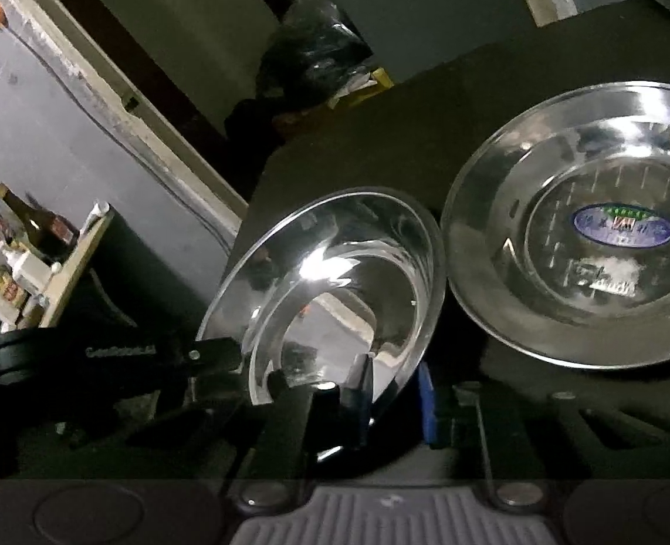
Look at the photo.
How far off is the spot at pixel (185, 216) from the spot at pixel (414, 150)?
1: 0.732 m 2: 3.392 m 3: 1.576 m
1
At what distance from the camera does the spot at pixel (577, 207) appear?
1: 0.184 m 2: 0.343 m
1
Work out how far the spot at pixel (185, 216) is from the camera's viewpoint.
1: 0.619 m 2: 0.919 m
2
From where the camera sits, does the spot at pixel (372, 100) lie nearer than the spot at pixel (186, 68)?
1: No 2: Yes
2
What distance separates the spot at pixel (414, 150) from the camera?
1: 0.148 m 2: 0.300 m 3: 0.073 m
2
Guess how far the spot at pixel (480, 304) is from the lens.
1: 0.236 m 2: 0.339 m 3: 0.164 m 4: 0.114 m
3
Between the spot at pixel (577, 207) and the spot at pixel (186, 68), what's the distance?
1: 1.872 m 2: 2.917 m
1
